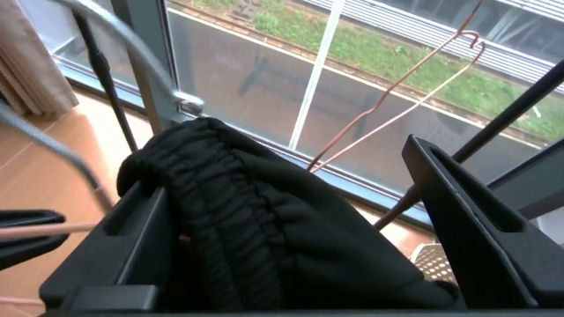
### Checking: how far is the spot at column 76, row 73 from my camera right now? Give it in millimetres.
1368 millimetres or so.

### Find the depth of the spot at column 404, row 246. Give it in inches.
It's about 52.6 inches away.

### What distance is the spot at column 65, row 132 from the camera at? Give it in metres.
1.310 metres.

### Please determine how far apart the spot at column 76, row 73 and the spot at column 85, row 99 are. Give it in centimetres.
Looks like 12.9 centimetres.

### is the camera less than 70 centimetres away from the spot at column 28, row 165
No

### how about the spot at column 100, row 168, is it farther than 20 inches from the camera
Yes

